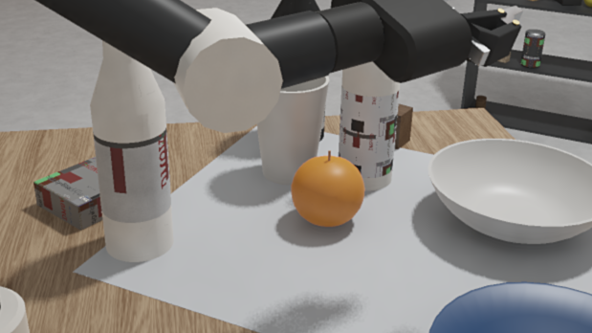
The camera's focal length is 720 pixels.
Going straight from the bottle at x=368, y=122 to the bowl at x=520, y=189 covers 17.7 cm.
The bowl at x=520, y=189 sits 74.2 cm from the camera.
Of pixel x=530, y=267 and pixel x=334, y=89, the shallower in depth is pixel x=530, y=267.
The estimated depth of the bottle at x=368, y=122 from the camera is 71.4 cm.
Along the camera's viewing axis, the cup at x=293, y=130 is 72.1 cm out.
